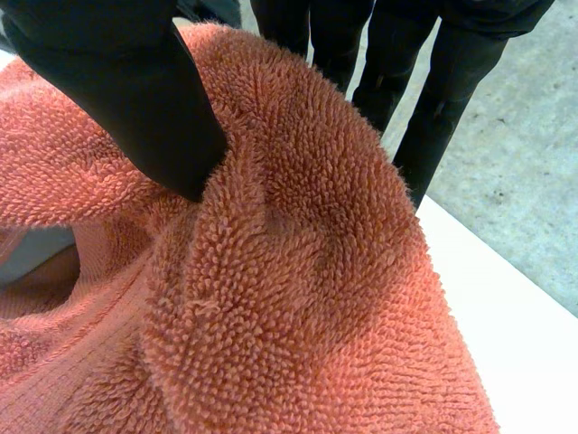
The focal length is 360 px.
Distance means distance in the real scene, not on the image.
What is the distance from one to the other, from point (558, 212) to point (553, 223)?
0.72 inches

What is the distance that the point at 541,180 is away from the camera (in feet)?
1.79

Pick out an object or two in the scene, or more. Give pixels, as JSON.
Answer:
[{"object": "orange towel", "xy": [298, 298]}]

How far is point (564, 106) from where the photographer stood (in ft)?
1.69

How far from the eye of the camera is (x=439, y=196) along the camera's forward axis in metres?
0.64

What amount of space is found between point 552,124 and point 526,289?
9.84 inches

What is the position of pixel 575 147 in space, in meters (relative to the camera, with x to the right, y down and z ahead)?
(0.423, -0.096, 0.514)

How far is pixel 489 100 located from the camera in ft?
1.88

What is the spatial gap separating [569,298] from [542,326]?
122 mm

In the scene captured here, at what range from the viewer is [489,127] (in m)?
0.58

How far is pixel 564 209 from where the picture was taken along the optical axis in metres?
0.53

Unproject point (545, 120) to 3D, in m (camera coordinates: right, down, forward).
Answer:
(0.392, -0.140, 0.530)

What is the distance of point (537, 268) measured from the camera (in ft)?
1.86

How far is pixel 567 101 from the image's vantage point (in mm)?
511

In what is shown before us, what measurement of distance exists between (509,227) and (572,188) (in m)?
0.10
